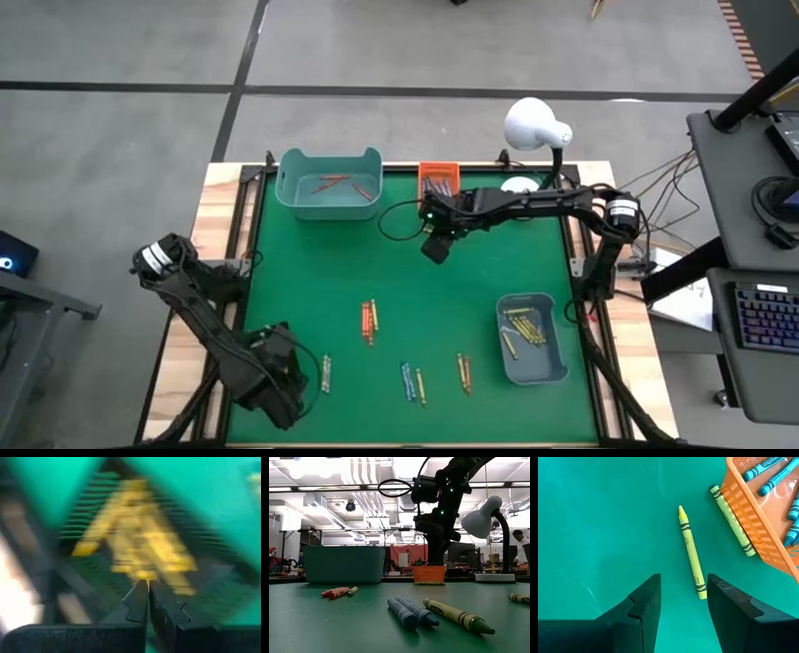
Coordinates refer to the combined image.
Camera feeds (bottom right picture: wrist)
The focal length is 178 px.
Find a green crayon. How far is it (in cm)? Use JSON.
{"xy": [731, 519], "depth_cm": 17.1}
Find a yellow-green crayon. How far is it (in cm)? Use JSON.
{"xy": [692, 560], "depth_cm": 16.9}
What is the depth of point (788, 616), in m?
0.061
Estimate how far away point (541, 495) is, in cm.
16.5
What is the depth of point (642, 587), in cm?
8.5
